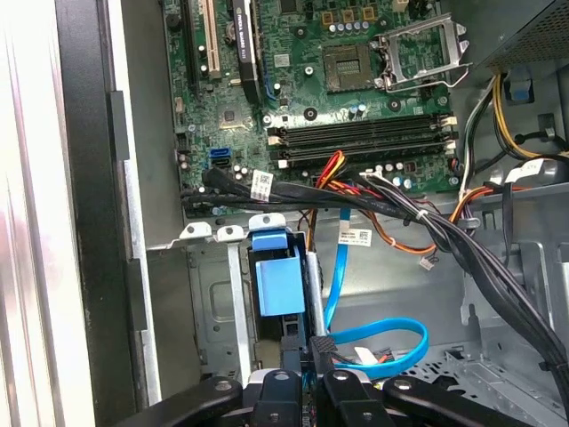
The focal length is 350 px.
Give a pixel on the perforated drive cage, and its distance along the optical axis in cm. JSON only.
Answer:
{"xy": [486, 381], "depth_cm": 26.3}

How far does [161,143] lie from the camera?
26.2 centimetres

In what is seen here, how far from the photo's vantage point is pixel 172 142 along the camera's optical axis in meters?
0.30

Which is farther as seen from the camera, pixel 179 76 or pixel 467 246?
pixel 179 76

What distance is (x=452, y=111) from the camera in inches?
12.71

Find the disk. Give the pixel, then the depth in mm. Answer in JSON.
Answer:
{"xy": [278, 285], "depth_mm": 167}

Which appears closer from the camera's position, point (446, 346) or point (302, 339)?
point (302, 339)

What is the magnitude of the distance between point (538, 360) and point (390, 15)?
0.30 m

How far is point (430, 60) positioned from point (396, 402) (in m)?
0.30

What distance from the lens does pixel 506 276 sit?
0.22m

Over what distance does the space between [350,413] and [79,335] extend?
31.8 centimetres

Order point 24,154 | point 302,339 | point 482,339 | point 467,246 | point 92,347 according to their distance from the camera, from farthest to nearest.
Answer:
point 24,154
point 482,339
point 467,246
point 302,339
point 92,347

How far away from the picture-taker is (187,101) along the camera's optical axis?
31.2cm

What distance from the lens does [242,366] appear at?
0.17m

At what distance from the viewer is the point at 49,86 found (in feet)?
1.08

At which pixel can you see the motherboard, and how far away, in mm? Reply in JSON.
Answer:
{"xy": [356, 89], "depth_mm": 310}

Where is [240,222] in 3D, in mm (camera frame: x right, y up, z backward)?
(-38, -5, -318)

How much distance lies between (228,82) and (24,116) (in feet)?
0.65

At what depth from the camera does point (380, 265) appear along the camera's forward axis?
0.32 meters

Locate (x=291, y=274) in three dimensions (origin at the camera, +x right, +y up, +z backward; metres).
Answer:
(0.004, -0.027, -0.168)

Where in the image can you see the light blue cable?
(332, 285)
